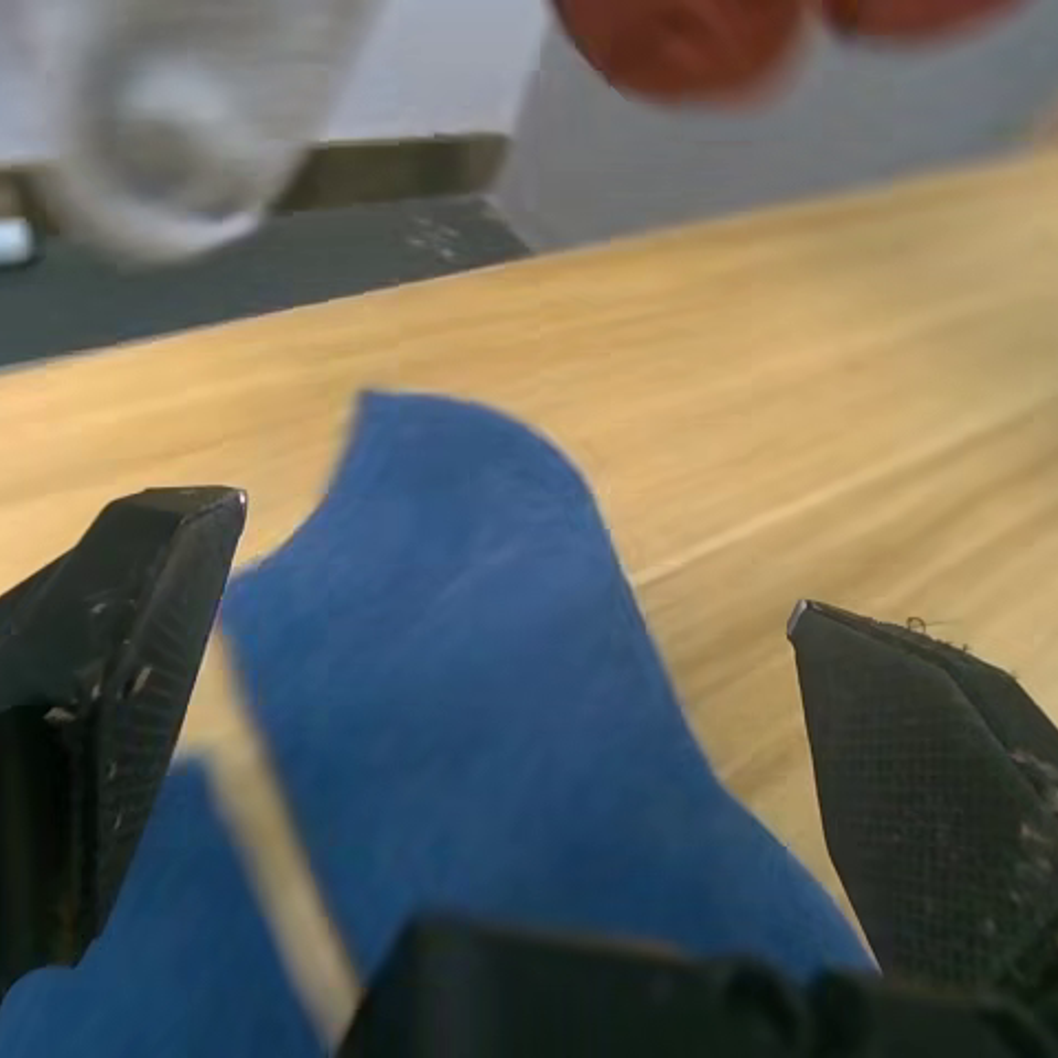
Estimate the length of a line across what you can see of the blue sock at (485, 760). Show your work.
Actual size ≈ 7.3 cm
Edge pixels: (314, 863), (658, 657)
Apparent size = √((658 - 314)² + (863 - 657)²) = 401 px
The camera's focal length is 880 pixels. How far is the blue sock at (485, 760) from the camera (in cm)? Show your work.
Distance from the camera = focal length × actual size / apparent size = 880 × 7.3 / 401 = 16.0 cm
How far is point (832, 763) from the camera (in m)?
0.095
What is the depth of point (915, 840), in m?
0.078
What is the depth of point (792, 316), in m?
0.244
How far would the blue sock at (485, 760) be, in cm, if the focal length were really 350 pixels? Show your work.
Distance from the camera = focal length × actual size / apparent size = 350 × 7.3 / 401 = 6.4 cm
